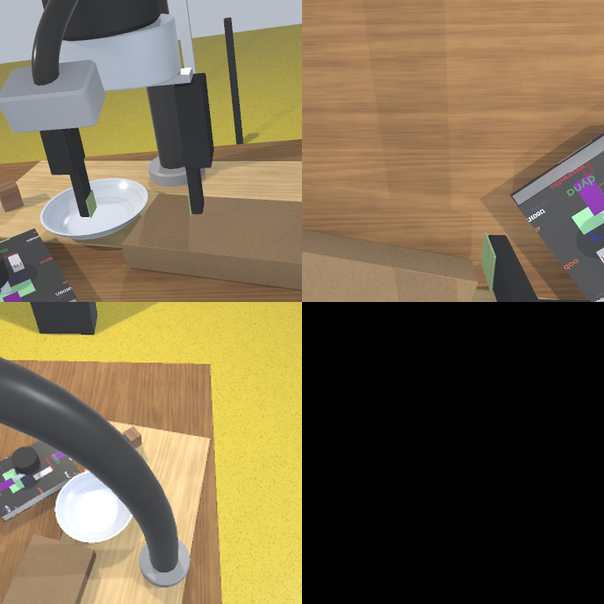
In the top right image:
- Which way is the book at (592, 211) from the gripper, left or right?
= right
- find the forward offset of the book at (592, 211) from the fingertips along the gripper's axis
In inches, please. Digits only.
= 5.4
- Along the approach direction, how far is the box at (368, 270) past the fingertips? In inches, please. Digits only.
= 4.8
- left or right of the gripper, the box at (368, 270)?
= left
